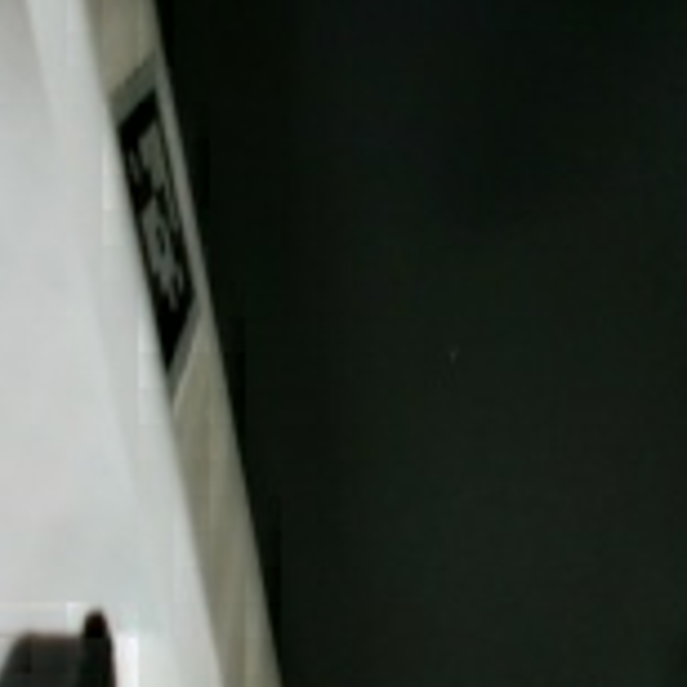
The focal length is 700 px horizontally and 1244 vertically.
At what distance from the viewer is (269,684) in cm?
13.1

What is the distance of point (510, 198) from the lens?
12.1cm

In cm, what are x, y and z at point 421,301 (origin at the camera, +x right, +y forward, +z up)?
(1.4, 12.4, 0.4)

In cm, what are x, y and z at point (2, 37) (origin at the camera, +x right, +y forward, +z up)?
(-5.4, 11.3, 2.7)

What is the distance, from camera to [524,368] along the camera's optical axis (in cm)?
12.7

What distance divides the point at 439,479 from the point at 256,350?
1.43 inches

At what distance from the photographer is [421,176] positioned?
0.120 m

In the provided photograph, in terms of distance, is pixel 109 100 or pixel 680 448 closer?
pixel 109 100

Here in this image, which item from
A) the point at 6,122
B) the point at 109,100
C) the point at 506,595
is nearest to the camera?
the point at 109,100

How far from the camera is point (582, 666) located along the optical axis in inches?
5.48

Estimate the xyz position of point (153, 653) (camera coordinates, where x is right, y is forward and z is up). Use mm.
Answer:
(-36, 136, -33)

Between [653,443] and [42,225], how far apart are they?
0.111 metres

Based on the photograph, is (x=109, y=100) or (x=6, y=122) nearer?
(x=109, y=100)

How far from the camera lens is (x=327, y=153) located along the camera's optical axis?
0.389ft

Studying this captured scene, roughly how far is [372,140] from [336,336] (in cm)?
2.1

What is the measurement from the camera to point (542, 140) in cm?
11.9

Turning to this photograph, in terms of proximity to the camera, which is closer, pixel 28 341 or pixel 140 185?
pixel 140 185

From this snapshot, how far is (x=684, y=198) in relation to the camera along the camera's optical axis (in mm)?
121

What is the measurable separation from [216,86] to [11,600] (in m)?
0.066

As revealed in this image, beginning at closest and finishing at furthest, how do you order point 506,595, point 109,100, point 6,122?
point 109,100 < point 6,122 < point 506,595

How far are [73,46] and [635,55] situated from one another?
0.088 meters

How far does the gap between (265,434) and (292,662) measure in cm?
2.7

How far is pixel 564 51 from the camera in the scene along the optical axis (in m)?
0.116
